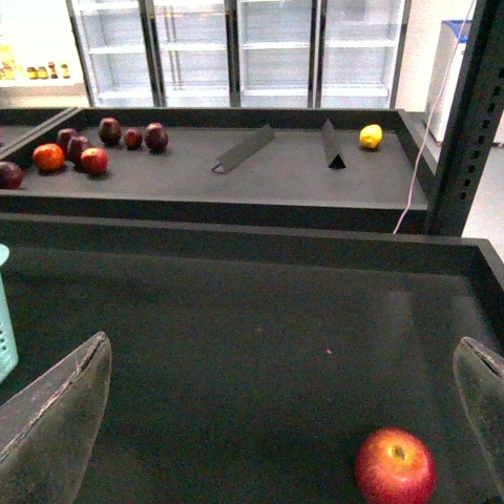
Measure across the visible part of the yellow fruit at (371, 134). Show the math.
Real size ~ 8.5 cm
Edge pixels: (371, 124), (371, 150)
Size in pixels = 150 - 124 = 26 px
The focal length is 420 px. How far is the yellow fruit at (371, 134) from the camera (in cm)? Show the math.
Distance = focal length * real size / size in pixels = 420 * 8.5 / 26 = 137.3 cm
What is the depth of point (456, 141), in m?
0.70
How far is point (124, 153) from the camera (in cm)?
134.9
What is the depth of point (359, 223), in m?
0.88
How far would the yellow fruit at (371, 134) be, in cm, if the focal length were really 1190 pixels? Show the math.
Distance = focal length * real size / size in pixels = 1190 * 8.5 / 26 = 389.0 cm
